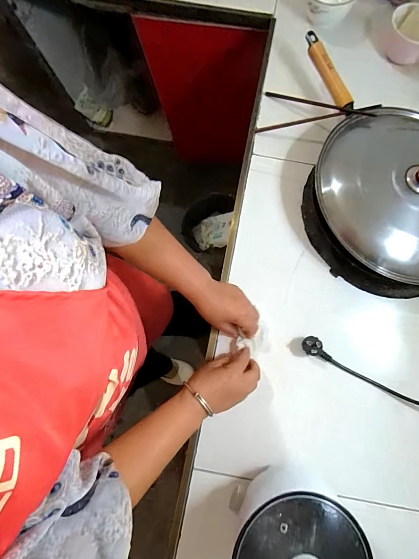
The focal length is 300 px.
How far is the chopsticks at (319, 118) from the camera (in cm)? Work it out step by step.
Endpoints: (258, 128), (378, 108)
Physical span ≈ 25.1 cm
Span in the image = √((378 − 258)² + (128 − 108)²) = 122 px
Depth = focal length × physical span ÷ span in the image = 300 × 25.1 ÷ 122 = 61.7 cm
